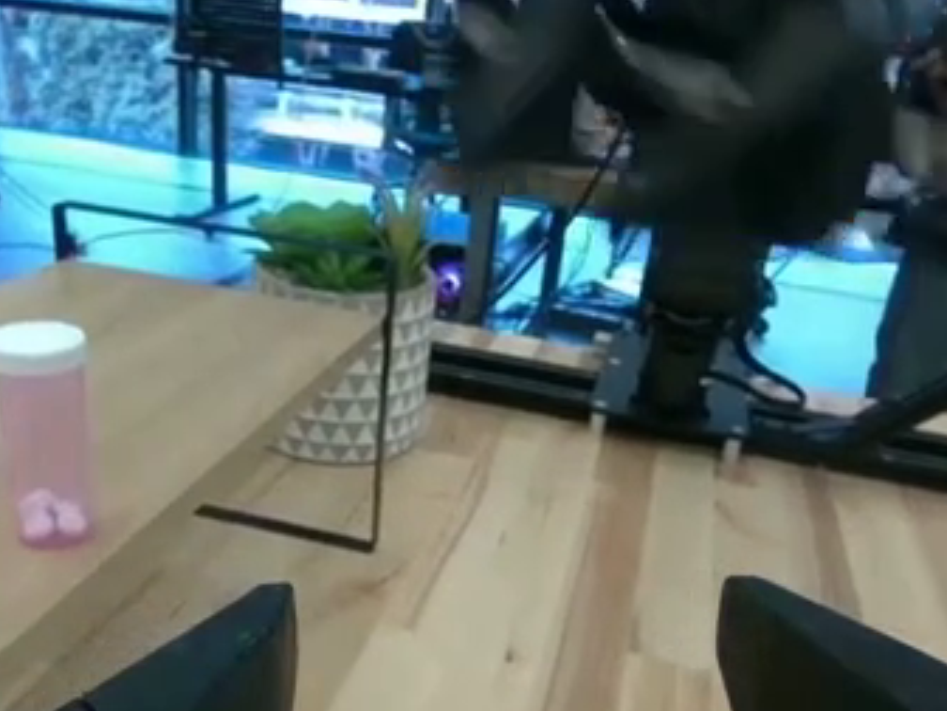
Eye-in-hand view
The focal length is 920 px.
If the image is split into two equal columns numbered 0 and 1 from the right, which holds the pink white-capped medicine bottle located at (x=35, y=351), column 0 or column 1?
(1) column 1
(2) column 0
1

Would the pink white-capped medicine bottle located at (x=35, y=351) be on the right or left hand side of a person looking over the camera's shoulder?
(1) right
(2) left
2

